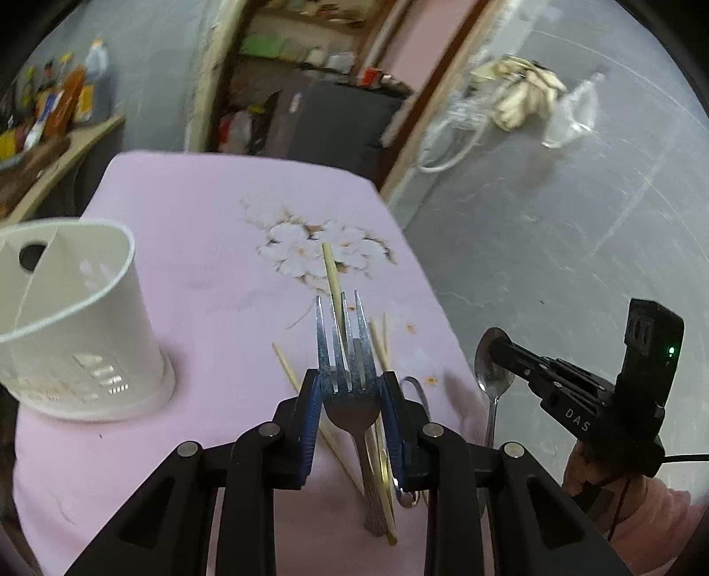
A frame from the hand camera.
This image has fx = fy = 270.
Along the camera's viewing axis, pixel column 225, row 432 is 6.6 inches out.
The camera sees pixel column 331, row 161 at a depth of 45.0 inches.
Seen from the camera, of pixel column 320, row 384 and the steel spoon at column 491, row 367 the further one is the steel spoon at column 491, row 367.
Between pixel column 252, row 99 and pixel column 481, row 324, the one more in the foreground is pixel column 481, row 324.
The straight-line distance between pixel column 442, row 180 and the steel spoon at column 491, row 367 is 34.4 inches.
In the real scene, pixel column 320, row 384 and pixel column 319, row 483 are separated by 4.3 inches, point to point.
